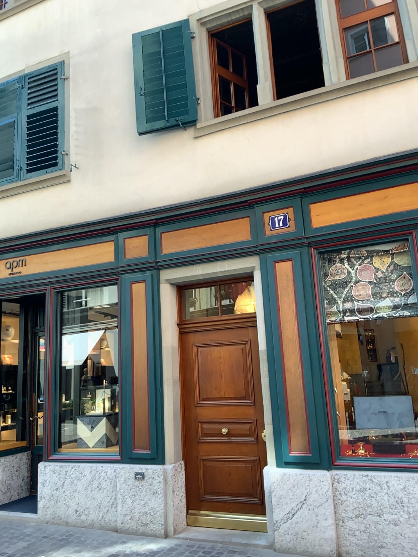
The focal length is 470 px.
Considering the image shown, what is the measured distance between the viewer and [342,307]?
4.57m

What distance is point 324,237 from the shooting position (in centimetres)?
460

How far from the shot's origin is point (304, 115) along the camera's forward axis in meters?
4.86

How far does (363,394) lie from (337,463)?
30.6 inches

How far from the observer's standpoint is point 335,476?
164 inches

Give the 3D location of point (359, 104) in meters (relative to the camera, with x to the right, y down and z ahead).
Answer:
(1.49, -1.72, 4.64)

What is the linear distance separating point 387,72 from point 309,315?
2504mm

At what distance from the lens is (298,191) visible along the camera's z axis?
4715mm

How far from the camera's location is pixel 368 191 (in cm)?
445

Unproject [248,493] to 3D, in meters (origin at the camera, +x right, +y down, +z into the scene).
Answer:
(0.40, 2.25, 4.82)

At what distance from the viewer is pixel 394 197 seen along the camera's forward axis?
435 cm

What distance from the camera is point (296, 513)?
4230 millimetres

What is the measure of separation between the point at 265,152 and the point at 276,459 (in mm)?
3115

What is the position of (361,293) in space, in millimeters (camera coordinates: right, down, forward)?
(1475, 164, 4531)

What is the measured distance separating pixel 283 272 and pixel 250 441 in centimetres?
182

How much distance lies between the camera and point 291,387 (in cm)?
449
